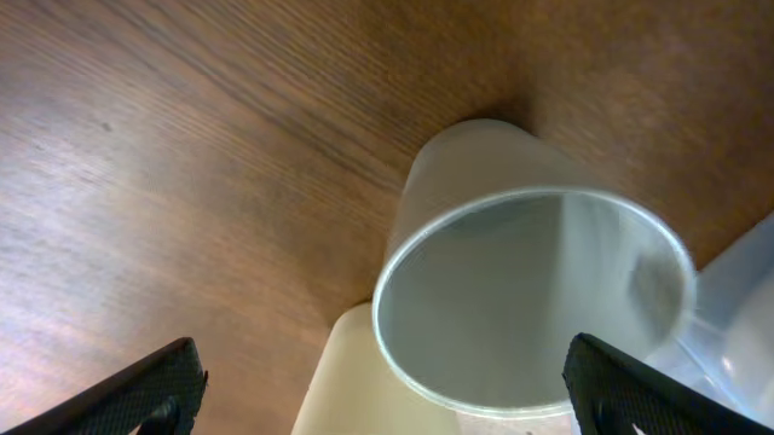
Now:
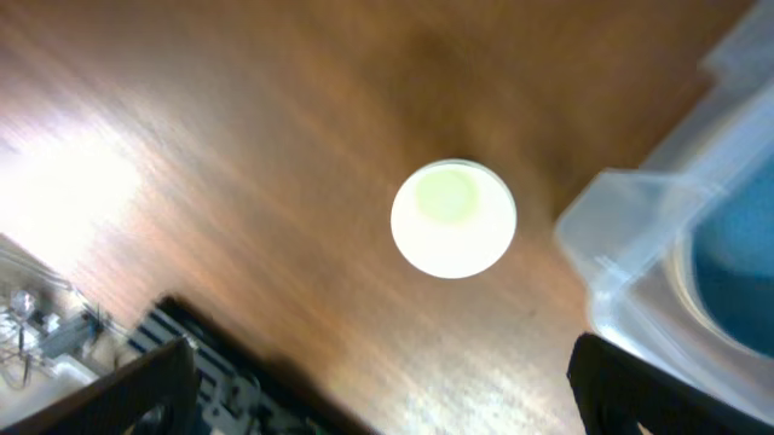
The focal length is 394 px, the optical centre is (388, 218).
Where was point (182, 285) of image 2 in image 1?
out of view
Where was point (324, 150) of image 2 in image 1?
[190, 300]
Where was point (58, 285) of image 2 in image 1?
out of view
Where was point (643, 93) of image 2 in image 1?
[705, 164]
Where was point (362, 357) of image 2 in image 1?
out of view
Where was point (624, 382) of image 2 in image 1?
on the gripper
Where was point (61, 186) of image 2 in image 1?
out of view
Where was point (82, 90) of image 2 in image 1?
out of view
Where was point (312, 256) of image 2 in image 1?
[228, 408]
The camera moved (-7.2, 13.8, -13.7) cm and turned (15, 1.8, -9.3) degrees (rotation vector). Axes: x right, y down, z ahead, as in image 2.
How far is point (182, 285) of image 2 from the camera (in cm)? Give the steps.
In image 1: out of view, so can't triangulate
Depth: about 37.7 cm
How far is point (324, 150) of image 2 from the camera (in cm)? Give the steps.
In image 1: (190, 300)
Lens distortion: small
With the camera's turn undone = (190, 300) rotated by (-15, -1.8, 9.3) degrees = (136, 379)
Parallax in y = 379 - 150 = 229 px
Pixels from centre = 379 - 218 = 161 px
Depth = (focal length * move down - pixels from centre * move ahead) / parallax = (394 * 13.8 - 161 * (-13.7)) / 229 = (5437.2 - (-2205.7)) / 229 = 7642.9 / 229 = 33.4 cm
